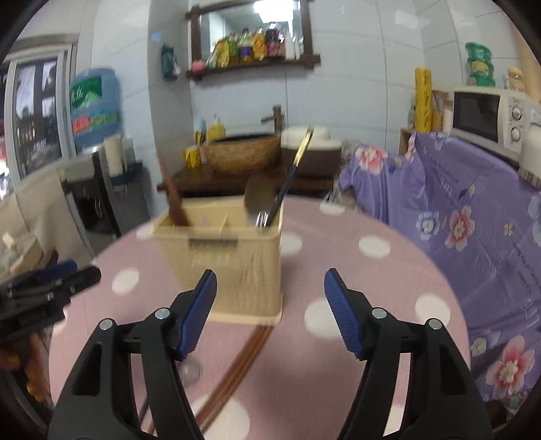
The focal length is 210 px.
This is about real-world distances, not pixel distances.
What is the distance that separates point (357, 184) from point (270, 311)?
60.8cm

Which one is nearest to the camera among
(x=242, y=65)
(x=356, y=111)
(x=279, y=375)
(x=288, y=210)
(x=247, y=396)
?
(x=247, y=396)

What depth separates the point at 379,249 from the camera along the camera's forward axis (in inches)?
15.00

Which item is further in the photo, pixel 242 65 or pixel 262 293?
pixel 242 65

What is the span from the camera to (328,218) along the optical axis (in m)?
0.50

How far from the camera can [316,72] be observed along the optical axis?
0.92m

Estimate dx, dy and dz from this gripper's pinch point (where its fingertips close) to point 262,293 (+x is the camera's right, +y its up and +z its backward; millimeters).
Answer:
(-10, -51, -102)

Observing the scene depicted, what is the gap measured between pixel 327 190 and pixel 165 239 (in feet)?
2.21

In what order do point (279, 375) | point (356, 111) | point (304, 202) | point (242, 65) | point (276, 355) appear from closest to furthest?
point (279, 375) < point (276, 355) < point (304, 202) < point (242, 65) < point (356, 111)

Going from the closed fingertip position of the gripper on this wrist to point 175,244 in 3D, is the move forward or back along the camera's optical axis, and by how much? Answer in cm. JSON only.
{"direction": "forward", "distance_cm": 7.3}

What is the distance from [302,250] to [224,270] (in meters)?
0.22

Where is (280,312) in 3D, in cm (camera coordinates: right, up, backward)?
(1.5, -13.3, -27.3)

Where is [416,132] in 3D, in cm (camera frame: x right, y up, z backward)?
(74.5, 43.9, -80.1)

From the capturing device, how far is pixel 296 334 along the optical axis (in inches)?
9.61

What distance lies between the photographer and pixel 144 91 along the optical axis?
0.71 m

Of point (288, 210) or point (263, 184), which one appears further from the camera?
point (288, 210)

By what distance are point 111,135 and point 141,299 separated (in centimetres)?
88.3

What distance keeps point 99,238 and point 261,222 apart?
1051mm

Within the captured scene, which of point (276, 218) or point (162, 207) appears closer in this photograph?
point (276, 218)

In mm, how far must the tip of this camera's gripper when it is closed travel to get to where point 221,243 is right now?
81

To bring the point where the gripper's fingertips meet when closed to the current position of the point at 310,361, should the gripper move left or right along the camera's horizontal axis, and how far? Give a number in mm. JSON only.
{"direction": "right", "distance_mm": 48}

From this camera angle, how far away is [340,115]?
1.03 metres

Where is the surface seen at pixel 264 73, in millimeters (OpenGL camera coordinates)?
(-30, 814, -960)

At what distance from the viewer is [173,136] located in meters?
0.97

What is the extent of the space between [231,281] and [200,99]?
1227mm

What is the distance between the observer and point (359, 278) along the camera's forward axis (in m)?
0.32

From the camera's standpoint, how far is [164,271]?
0.36 metres
